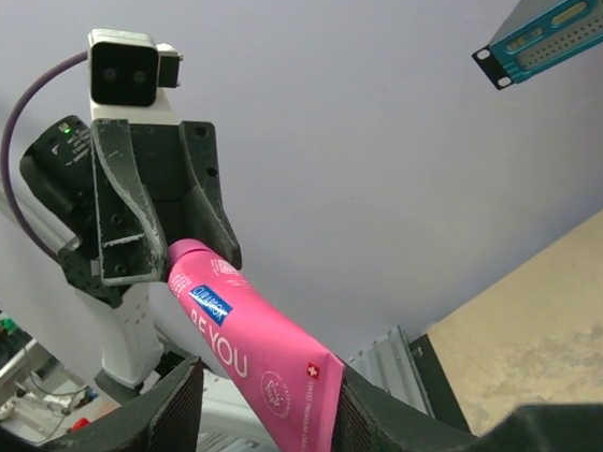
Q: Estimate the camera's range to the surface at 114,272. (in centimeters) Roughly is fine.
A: 26
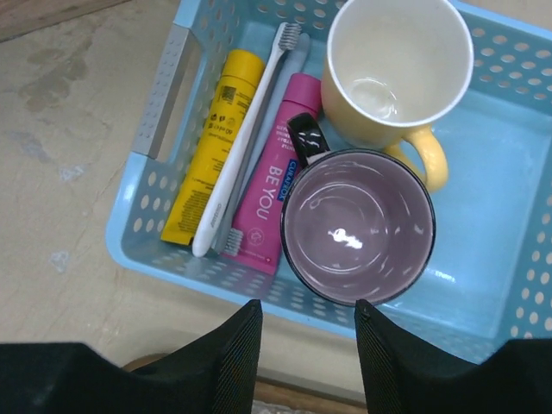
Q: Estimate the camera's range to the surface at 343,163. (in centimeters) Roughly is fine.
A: 22
